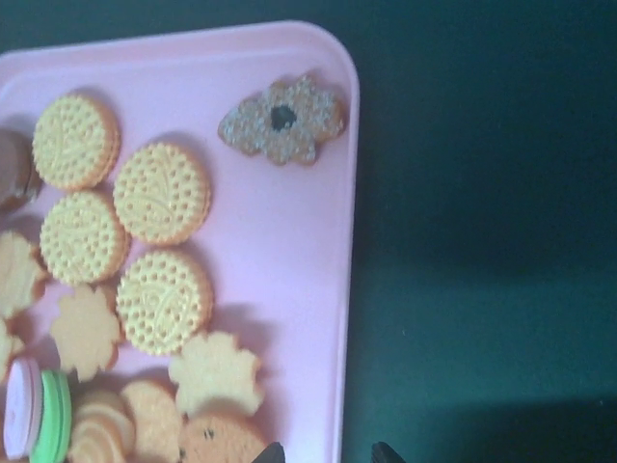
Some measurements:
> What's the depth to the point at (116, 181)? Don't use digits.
Twenty centimetres.
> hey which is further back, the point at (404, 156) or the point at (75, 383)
The point at (75, 383).
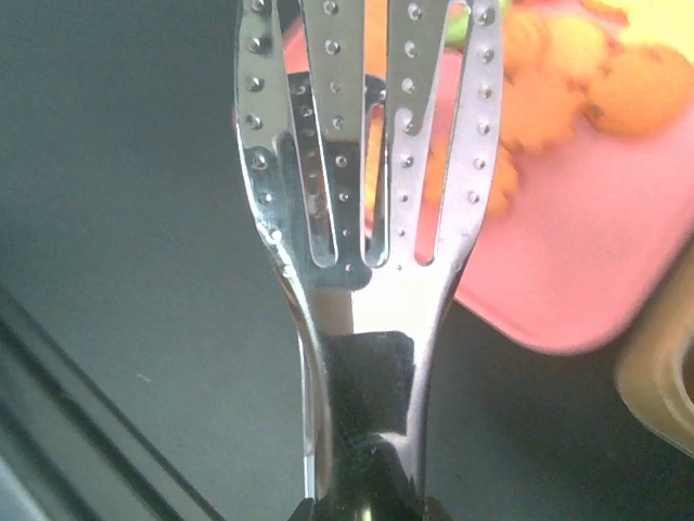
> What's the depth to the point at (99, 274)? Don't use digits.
Twenty-seven centimetres.
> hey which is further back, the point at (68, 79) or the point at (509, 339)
The point at (68, 79).
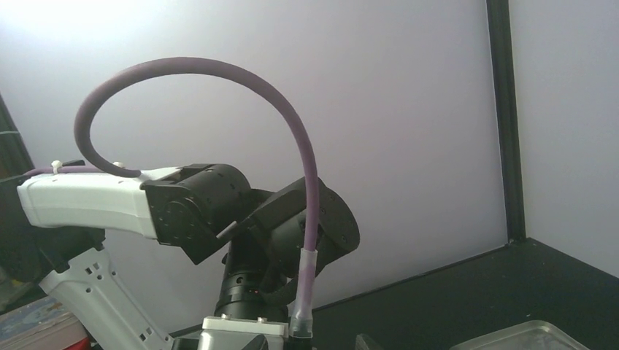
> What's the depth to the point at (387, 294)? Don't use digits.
Sixty-nine centimetres.
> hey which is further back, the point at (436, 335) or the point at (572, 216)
The point at (572, 216).
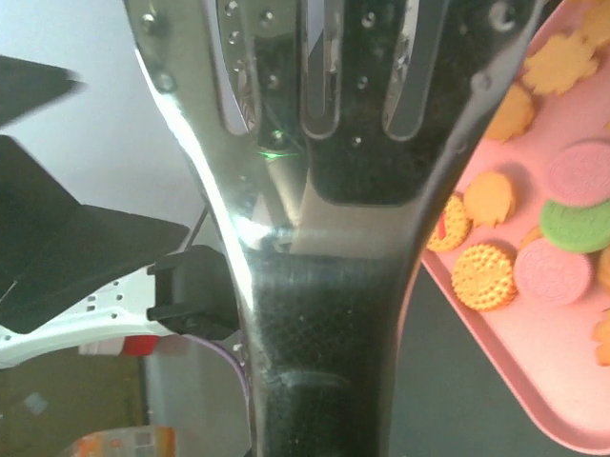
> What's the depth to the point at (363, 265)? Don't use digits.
Eight centimetres.
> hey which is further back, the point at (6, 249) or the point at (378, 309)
The point at (6, 249).
